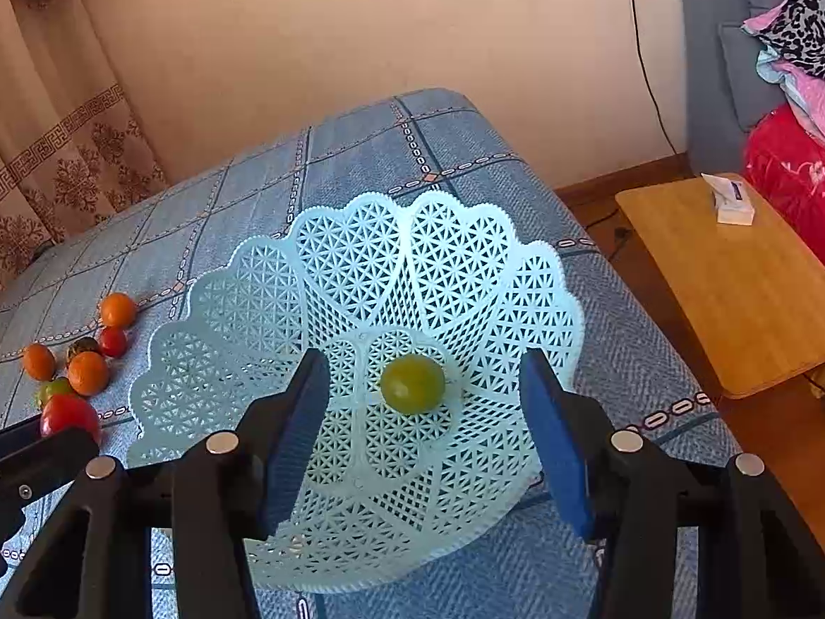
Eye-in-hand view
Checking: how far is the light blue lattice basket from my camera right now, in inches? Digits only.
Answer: 10.3
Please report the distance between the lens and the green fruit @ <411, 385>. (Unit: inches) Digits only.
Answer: 7.2
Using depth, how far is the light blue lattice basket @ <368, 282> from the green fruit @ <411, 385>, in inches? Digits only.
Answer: 3.7
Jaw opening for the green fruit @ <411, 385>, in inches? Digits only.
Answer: 1.1
